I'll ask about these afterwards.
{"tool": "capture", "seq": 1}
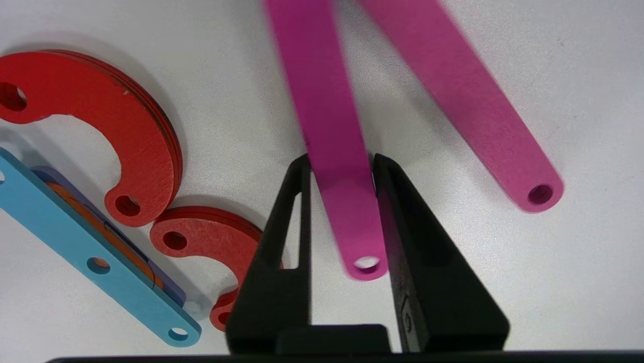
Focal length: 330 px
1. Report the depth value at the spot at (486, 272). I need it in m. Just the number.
0.150
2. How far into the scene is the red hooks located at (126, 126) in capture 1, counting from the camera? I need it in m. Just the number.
0.112
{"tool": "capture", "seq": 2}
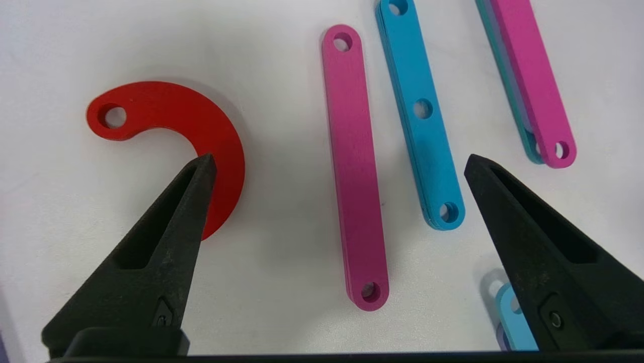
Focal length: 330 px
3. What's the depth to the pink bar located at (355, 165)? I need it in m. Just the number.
0.149
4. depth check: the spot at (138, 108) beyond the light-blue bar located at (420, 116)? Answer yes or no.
No
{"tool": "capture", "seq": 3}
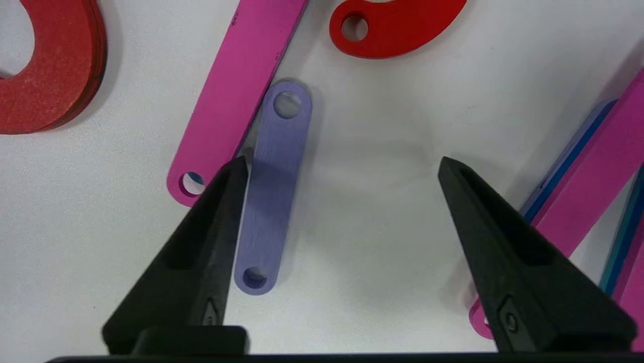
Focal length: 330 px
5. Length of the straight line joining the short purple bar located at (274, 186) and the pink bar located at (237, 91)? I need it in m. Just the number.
0.038
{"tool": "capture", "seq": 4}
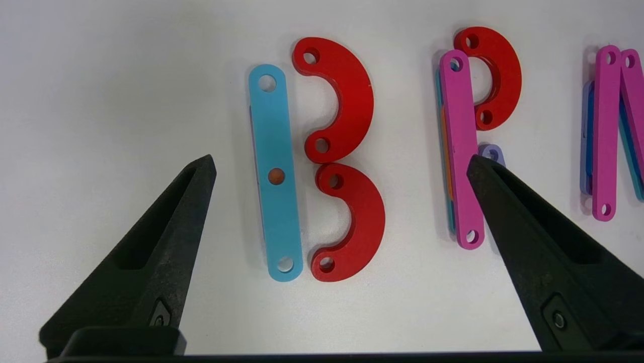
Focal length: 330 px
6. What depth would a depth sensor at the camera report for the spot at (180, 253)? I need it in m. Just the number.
0.087
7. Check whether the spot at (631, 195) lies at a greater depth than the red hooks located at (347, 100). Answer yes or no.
Yes
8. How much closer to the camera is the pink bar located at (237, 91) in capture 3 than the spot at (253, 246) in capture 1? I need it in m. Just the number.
0.024
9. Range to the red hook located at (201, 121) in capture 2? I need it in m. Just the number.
0.135
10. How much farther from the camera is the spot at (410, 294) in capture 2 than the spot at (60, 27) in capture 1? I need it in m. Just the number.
0.053
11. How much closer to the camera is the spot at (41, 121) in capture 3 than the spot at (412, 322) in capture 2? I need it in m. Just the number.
0.037
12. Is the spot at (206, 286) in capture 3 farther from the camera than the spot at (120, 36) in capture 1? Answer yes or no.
No
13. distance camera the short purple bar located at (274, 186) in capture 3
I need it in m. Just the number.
0.127
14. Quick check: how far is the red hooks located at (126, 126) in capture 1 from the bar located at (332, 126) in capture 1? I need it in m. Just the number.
0.072
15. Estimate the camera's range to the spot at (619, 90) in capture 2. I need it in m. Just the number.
0.197
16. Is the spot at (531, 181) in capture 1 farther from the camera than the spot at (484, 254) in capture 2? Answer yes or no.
No
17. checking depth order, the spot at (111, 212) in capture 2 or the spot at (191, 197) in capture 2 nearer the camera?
spot at (191, 197) in capture 2
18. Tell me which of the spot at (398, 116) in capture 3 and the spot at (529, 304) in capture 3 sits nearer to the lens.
spot at (529, 304) in capture 3
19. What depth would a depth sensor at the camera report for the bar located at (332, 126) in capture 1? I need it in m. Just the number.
0.108
